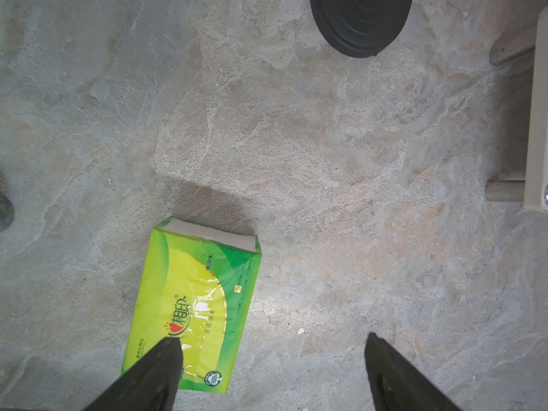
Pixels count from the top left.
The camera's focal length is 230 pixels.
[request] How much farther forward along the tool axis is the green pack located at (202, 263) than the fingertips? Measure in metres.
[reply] 0.091 metres
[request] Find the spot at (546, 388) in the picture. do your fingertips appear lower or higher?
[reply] higher
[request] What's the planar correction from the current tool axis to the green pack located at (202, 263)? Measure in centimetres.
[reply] 6.0 centimetres left, 3.0 centimetres down
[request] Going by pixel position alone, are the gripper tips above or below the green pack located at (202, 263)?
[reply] below
